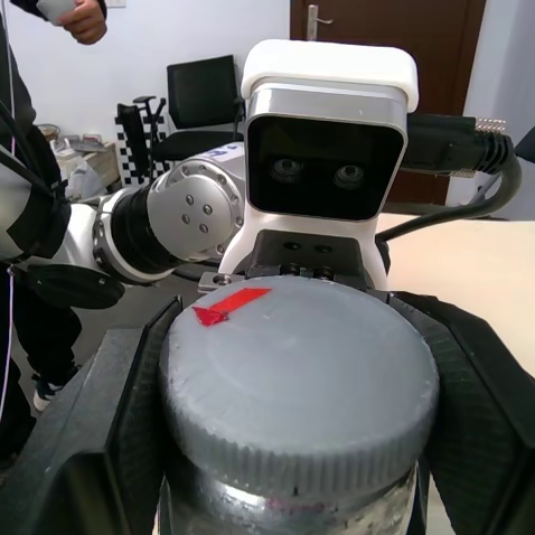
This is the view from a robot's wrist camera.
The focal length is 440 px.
The real-world width of the grey lid at (302, 396) is close to 0.043 meters.
The picture puts the grey lid at (302, 396) at a depth of 0.066 meters.
